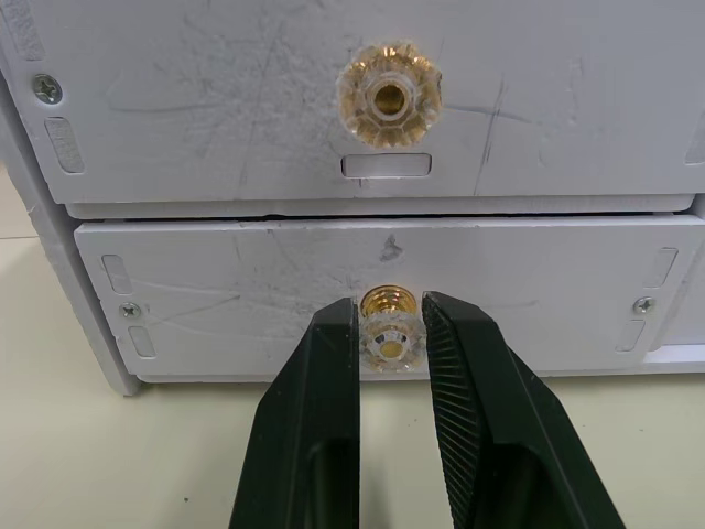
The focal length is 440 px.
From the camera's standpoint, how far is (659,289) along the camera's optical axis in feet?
0.368

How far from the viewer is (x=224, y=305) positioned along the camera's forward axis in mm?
114

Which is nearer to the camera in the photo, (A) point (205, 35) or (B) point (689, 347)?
(A) point (205, 35)

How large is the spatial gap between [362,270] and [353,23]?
2.12 inches

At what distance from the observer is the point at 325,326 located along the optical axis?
0.267ft

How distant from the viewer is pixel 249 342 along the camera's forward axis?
12.0 centimetres

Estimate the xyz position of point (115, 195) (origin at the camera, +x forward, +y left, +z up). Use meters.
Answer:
(0.098, 0.053, 0.015)

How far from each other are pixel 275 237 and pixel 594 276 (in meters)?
0.080

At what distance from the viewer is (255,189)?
0.096 metres

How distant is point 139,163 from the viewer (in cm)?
9.3

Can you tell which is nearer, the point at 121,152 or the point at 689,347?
the point at 121,152

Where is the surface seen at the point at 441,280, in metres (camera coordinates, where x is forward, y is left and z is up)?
(0.109, -0.023, -0.005)

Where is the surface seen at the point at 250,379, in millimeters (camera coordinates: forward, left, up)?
(128, 29, -35)

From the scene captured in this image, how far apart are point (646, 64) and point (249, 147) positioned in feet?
0.265

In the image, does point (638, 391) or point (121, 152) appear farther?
point (638, 391)

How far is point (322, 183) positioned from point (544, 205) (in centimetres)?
5.1

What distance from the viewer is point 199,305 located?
0.374ft

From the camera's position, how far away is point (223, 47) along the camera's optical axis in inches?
3.24

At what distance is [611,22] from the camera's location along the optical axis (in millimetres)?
80

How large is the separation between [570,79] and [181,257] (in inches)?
3.70
